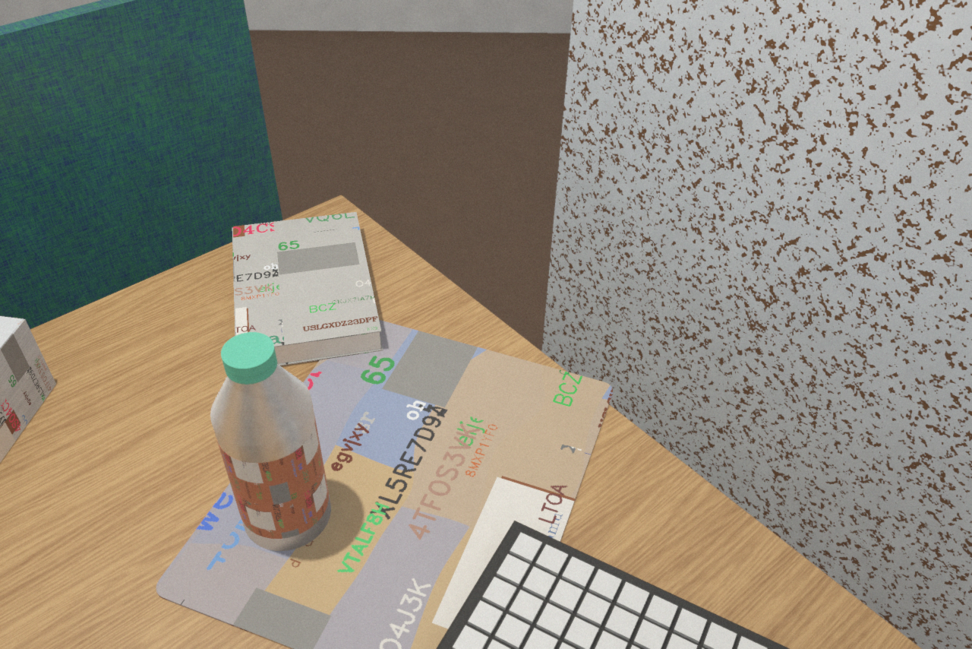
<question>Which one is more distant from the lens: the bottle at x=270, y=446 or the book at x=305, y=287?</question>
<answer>The book.</answer>
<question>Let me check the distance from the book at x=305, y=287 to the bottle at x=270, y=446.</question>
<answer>26.3 centimetres.</answer>
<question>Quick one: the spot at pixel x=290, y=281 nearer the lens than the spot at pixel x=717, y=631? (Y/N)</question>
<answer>N.</answer>
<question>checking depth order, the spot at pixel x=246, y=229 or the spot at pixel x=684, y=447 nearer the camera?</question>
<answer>The spot at pixel x=246, y=229.</answer>
